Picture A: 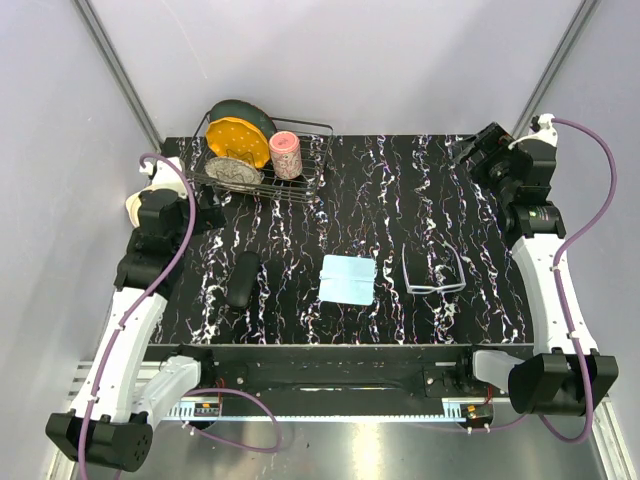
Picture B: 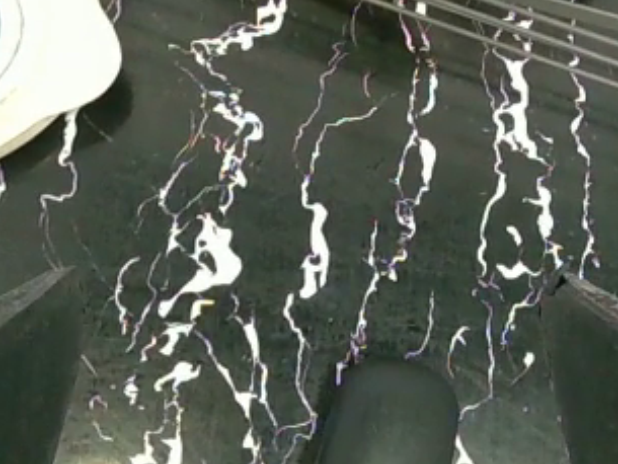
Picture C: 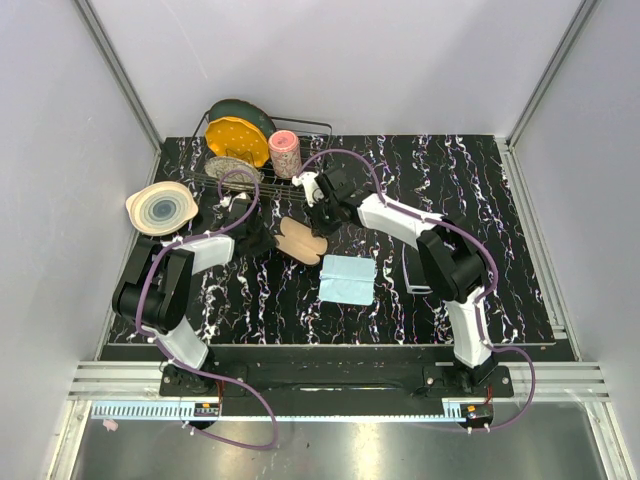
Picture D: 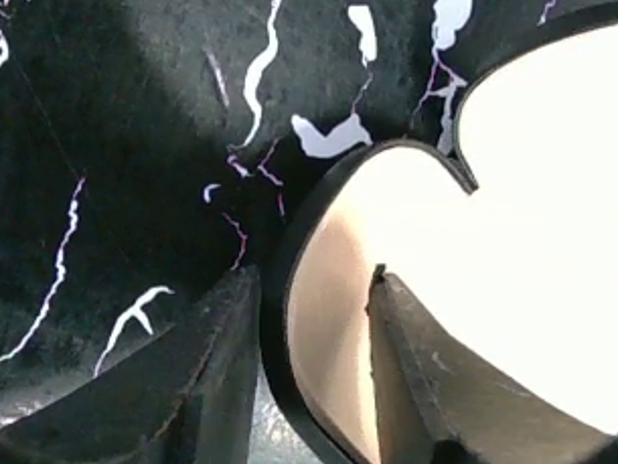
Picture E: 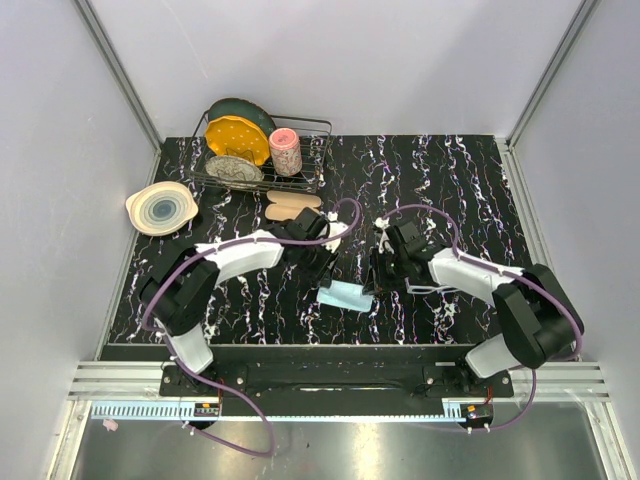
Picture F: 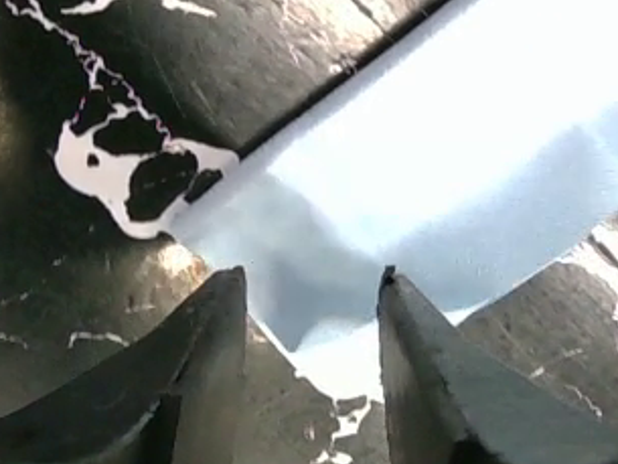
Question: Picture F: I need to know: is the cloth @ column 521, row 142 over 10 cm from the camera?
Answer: Yes

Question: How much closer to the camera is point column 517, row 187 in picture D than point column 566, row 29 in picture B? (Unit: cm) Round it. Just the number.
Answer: 27

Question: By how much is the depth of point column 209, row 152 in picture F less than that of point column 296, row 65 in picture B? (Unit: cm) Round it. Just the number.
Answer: 30

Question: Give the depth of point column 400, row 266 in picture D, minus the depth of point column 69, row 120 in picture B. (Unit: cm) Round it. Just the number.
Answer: -27

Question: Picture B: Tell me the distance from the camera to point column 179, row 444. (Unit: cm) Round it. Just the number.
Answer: 39

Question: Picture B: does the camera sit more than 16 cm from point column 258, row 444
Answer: Yes

